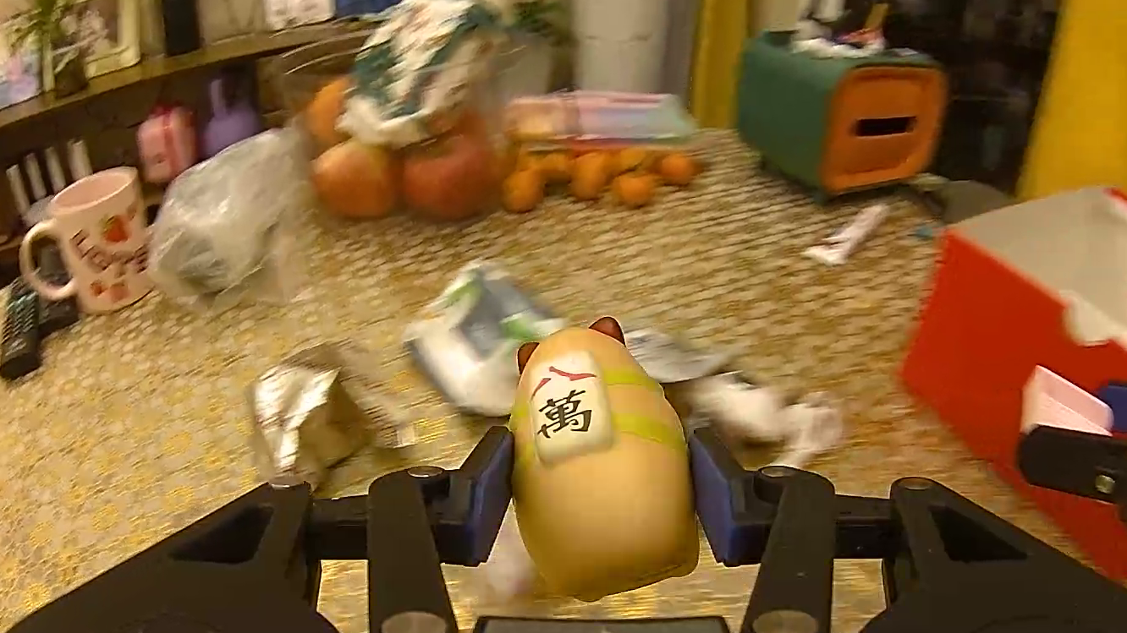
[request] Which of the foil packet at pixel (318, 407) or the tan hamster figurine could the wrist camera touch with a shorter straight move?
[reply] the tan hamster figurine
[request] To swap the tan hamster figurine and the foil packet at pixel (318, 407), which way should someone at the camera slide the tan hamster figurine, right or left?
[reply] left
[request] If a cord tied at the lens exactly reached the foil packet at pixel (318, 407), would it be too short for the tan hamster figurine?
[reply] no
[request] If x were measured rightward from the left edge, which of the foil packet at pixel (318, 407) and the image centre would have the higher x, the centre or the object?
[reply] the centre
